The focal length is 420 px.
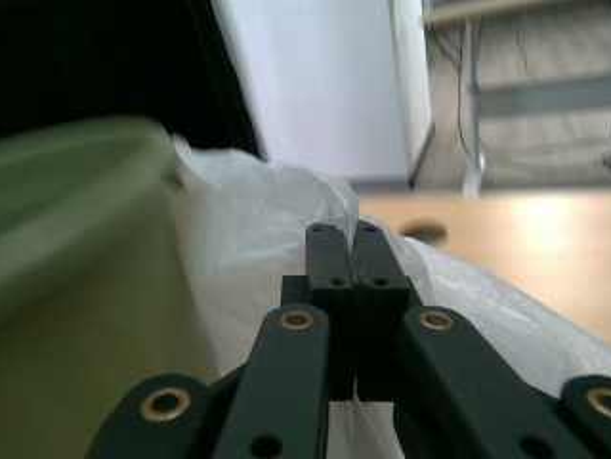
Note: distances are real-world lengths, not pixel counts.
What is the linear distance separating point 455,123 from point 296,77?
47.03 inches

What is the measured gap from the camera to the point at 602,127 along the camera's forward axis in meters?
2.031

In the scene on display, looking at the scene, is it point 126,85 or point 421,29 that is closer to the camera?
point 126,85

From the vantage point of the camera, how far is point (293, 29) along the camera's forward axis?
67.09 inches

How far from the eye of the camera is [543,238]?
38.1 cm

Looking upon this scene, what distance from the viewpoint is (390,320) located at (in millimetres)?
78

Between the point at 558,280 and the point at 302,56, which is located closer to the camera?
the point at 558,280

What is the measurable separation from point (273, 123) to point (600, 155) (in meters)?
1.450

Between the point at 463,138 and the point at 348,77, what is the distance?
89.2 cm

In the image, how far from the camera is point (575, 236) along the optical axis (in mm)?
372

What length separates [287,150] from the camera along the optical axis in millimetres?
2009

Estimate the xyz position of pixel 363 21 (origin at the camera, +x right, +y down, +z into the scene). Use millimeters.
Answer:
(228, -812, 1619)

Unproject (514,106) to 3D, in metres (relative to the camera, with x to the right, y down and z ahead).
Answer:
(0.854, -0.504, 1.690)

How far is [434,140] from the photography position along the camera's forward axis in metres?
2.357

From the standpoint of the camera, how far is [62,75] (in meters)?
1.344

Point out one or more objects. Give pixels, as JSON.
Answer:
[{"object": "bucket wall", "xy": [25, 287]}]

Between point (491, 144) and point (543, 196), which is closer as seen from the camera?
point (543, 196)

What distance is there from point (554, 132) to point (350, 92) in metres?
1.132
